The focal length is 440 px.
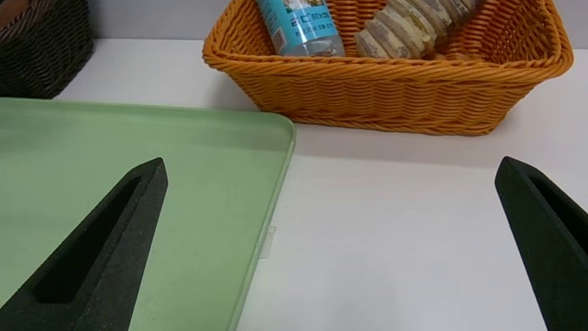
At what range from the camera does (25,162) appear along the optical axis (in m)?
0.425

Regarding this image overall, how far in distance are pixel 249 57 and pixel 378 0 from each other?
0.633 ft

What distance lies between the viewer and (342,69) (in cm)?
33.6

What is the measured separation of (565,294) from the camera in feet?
0.300

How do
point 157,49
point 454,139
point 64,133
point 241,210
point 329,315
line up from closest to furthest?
1. point 329,315
2. point 241,210
3. point 454,139
4. point 64,133
5. point 157,49

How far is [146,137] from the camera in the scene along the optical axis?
43.8 cm

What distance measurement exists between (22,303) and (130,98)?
0.456m

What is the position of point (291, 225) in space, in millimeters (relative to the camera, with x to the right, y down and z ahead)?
(-2, 48, 341)

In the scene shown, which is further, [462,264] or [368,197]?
[368,197]

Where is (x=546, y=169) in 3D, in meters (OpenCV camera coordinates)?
(0.213, 0.004, 0.366)

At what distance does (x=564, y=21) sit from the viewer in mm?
472

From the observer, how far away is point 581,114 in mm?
413

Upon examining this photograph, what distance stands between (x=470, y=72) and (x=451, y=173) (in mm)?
92

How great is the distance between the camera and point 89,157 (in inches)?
16.65

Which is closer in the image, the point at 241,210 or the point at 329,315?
the point at 329,315

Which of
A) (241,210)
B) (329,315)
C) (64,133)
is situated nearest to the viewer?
(329,315)

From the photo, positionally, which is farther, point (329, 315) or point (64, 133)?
point (64, 133)

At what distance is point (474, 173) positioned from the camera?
14.48 inches

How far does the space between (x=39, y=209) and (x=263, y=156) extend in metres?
0.201

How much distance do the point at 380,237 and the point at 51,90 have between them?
1.356 feet

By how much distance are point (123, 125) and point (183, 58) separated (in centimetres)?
14.3

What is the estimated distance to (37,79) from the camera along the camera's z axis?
1.576ft

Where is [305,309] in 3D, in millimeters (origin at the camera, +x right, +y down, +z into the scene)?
(8, 97, 284)
